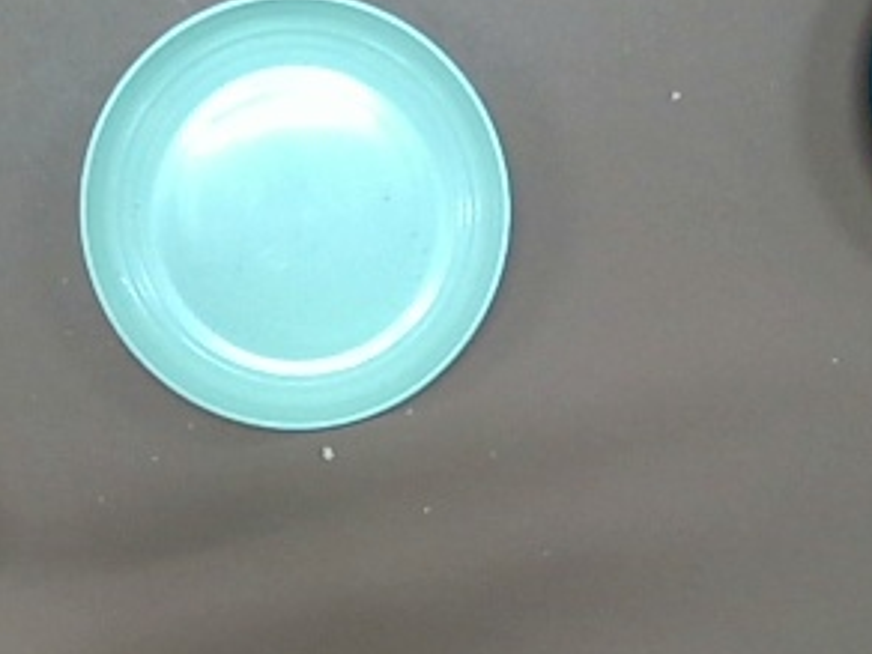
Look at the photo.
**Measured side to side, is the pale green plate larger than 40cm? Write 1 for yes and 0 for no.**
0

